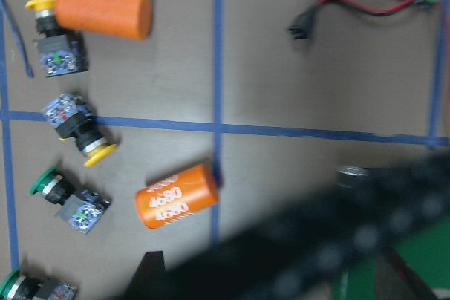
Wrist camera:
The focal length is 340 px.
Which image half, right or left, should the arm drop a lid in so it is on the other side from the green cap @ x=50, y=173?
Right
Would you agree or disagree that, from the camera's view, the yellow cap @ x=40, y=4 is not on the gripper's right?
Agree
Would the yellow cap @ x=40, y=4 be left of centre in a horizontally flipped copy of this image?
No
